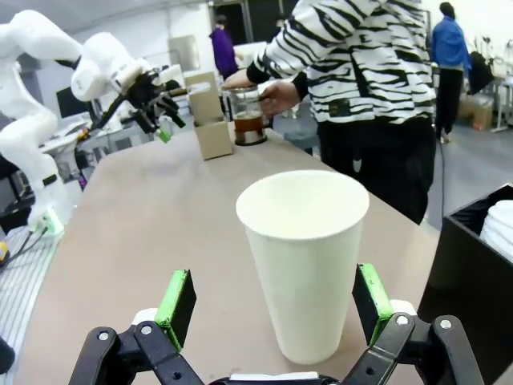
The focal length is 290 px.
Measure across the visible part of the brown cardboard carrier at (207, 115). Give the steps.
Physical size ≈ 8.2 cm
Edge pixels: (194, 118), (222, 112)
Size in the image = sqrt((222 - 194)^2 + (118 - 112)^2) = 29 px
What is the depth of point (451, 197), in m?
1.928
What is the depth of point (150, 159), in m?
0.873
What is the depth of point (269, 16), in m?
5.789
